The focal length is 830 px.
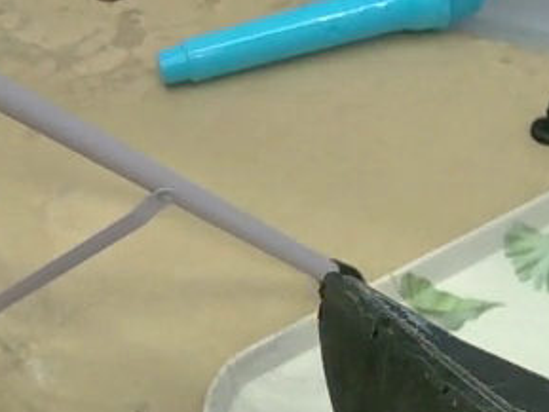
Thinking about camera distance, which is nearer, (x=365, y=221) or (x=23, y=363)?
(x=23, y=363)

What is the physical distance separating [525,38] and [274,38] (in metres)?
0.180

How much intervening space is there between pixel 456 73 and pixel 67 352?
1.079 ft

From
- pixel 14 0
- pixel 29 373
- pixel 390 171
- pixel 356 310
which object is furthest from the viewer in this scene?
pixel 14 0

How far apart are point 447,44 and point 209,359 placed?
0.298 meters

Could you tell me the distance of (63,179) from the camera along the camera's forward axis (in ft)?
1.796

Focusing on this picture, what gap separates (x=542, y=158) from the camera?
0.556 m

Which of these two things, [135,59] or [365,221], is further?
[135,59]

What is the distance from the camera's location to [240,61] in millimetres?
592

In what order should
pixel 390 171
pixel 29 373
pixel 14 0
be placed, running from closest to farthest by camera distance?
pixel 29 373 < pixel 390 171 < pixel 14 0

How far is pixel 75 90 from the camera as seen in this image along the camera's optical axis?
598 millimetres

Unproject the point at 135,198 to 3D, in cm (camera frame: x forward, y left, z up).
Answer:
(53.7, 9.2, 0.5)

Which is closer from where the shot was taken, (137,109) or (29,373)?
(29,373)

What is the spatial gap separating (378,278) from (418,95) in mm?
152

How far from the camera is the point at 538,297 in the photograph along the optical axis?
1.603ft

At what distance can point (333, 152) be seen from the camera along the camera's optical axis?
22.05 inches

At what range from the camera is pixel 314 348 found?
18.48 inches

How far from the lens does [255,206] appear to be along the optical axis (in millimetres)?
533

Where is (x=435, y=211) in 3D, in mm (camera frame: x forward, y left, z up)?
(531, -95, -3)

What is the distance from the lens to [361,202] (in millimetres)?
536

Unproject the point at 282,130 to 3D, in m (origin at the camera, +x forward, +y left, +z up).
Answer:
(0.573, -0.003, 0.052)

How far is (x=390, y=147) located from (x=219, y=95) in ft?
0.406

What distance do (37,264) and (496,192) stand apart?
288mm
